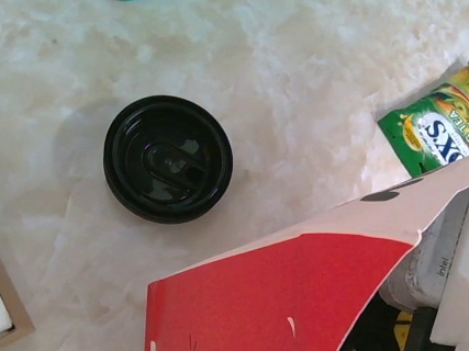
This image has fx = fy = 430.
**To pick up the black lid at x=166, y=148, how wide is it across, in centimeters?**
8.9

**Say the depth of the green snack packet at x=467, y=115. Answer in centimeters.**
43.0

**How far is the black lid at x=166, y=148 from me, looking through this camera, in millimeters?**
321

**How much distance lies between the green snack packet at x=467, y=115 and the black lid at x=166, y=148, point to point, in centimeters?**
29.5

